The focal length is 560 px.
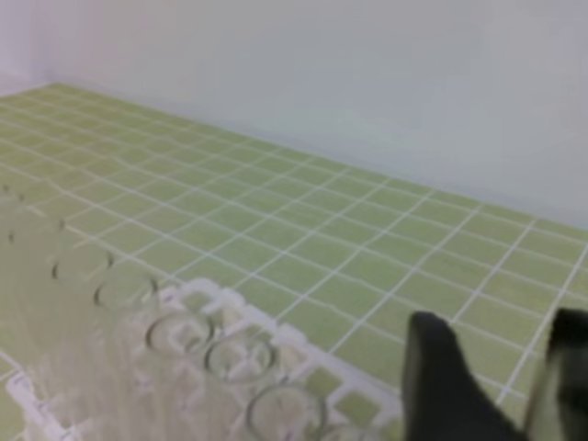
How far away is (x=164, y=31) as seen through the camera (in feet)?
2.392

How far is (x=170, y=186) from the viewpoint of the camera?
1.863ft

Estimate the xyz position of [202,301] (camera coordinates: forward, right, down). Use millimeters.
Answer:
(396, -58, 47)

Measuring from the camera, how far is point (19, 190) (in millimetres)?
558

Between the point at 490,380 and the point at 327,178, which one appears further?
the point at 327,178

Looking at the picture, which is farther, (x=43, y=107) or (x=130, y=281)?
(x=43, y=107)

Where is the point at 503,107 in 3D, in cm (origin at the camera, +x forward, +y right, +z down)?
(50.4, 19.6, -11.5)

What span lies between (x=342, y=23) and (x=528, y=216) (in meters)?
0.262

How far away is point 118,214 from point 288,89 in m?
0.252

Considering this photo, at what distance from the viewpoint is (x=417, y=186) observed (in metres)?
0.580

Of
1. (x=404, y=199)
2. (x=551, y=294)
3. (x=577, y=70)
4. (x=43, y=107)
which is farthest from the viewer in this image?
(x=43, y=107)

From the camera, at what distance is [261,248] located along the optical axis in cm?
46.1

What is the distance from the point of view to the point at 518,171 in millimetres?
518

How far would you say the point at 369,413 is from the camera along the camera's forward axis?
1.008 feet

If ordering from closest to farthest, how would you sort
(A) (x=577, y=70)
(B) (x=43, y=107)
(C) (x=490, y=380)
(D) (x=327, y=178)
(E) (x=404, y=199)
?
1. (C) (x=490, y=380)
2. (A) (x=577, y=70)
3. (E) (x=404, y=199)
4. (D) (x=327, y=178)
5. (B) (x=43, y=107)

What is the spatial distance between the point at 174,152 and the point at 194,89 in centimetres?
13.2

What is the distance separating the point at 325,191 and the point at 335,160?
0.291 feet

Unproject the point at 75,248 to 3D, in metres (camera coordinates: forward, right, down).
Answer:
(0.461, -0.171, 0.011)

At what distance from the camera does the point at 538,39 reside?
462 mm

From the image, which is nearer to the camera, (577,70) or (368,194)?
(577,70)

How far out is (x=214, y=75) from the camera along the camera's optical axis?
705 mm

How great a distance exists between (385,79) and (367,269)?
226mm

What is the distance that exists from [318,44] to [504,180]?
0.237 m
